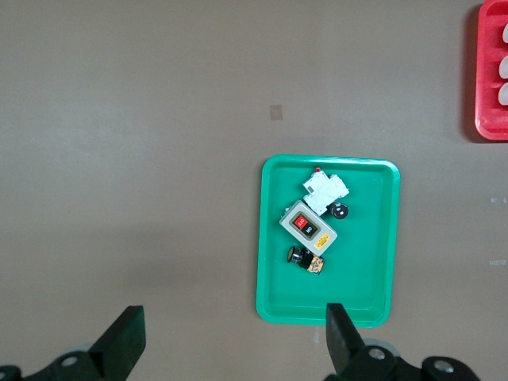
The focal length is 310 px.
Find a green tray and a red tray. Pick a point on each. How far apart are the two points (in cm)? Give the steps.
Green tray: at (355, 279), depth ≈ 62.1 cm
Red tray: at (490, 118), depth ≈ 59.2 cm
Gap across the image ≈ 40.9 cm
Depth gap = 62.1 - 59.2 = 2.9 cm
Straight-line distance = sqrt(gap across the image^2 + depth gap^2) = sqrt(40.9^2 + 2.9^2) = 41.0 cm
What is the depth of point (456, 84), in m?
0.594
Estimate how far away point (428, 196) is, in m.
0.610
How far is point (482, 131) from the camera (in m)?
0.581
